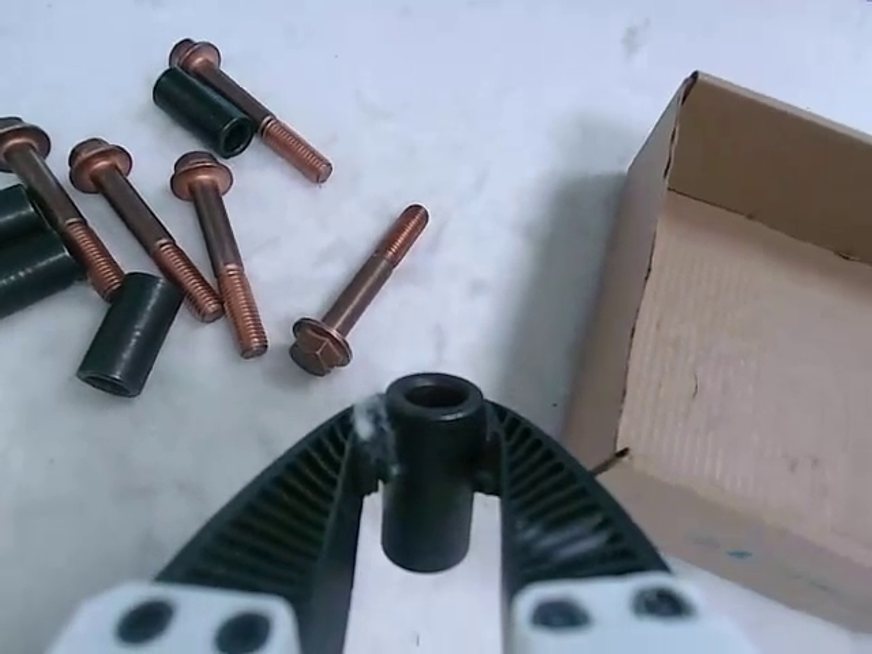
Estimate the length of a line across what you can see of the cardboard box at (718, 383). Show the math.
Physical span ≈ 16.0 cm
Endpoints: (718, 79), (718, 572)
Span in pixels = 572 - 79 = 493 px
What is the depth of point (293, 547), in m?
0.09
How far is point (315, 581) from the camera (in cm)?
8.4
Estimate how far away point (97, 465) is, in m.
0.17
